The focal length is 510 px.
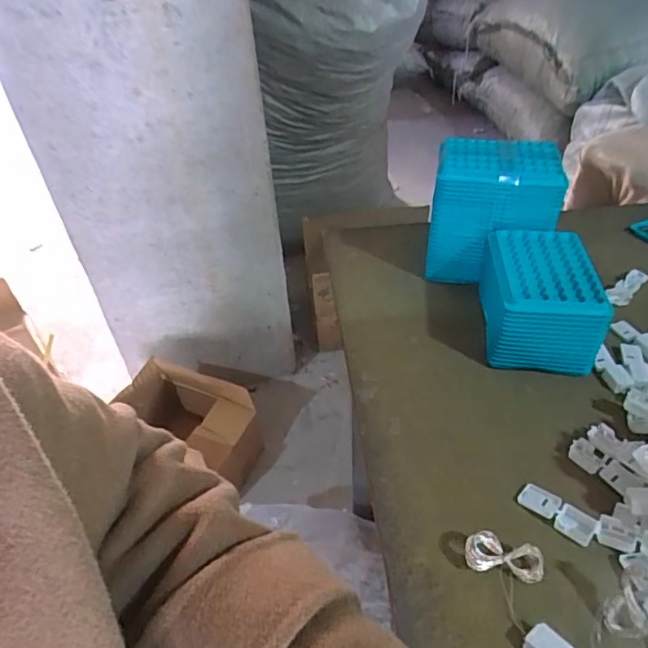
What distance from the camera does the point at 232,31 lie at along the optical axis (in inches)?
29.33

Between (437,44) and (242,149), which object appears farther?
(437,44)

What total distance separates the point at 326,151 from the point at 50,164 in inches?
28.86

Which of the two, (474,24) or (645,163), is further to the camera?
(474,24)

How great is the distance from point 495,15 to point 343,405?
165.9 cm

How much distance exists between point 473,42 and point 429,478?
2251 mm

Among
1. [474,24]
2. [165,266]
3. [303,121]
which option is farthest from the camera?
[474,24]

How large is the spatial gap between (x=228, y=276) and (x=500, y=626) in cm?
91.6

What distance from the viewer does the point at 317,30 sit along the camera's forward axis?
3.158 feet

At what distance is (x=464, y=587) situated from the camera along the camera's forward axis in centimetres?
35.0

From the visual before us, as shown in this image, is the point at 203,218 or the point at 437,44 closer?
the point at 203,218

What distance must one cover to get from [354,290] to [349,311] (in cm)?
3.7

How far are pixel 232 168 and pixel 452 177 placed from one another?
0.550 m

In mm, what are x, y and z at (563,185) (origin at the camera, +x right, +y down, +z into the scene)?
(234, -135, 495)

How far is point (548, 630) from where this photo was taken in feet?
1.035

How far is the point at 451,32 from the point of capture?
2.290m

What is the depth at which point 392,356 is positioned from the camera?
1.662 feet

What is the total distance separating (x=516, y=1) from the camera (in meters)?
1.920

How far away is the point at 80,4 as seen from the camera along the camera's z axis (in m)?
0.720

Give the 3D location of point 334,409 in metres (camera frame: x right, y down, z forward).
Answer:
(0.028, 0.220, 1.299)

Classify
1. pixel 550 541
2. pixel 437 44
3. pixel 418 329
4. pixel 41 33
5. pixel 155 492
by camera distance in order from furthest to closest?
pixel 437 44 > pixel 41 33 > pixel 418 329 > pixel 550 541 > pixel 155 492

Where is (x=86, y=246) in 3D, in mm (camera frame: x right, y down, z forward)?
(-484, -159, 1036)

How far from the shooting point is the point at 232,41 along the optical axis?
29.67 inches
